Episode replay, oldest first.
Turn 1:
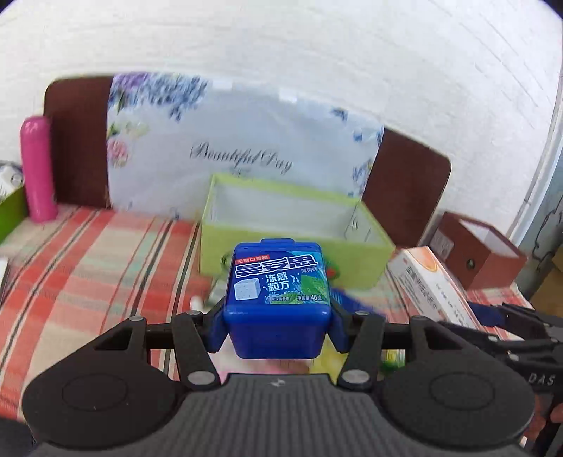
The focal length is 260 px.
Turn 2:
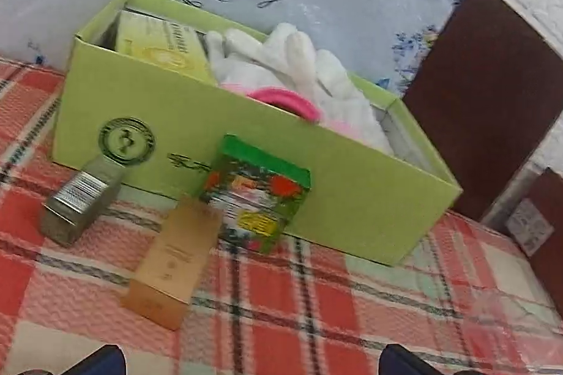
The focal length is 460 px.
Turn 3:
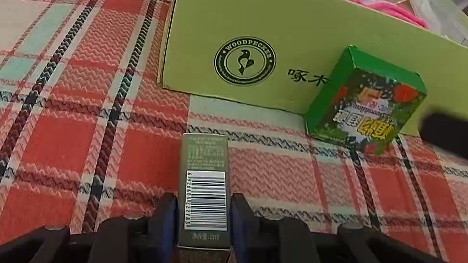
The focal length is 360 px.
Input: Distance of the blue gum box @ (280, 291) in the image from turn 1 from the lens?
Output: About 119 millimetres from the camera.
